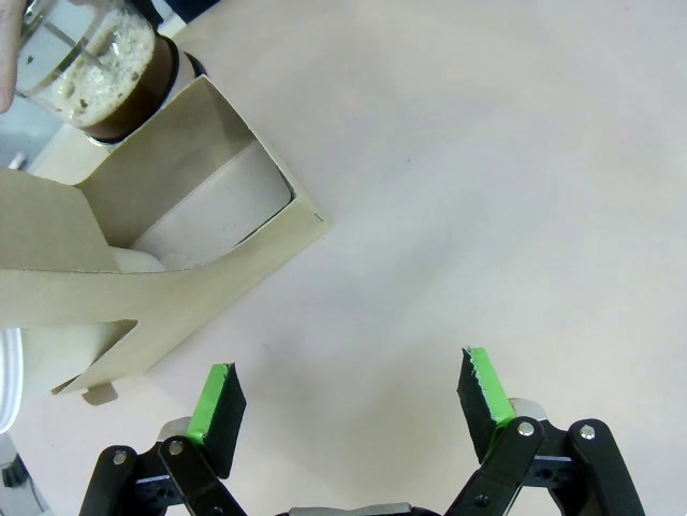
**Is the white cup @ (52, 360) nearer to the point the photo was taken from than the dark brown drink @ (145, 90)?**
yep

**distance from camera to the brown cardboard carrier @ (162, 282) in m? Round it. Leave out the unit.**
0.16

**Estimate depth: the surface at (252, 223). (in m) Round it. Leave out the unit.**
0.26

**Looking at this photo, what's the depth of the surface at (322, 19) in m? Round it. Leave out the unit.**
0.26

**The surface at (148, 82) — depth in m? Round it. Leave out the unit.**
0.20

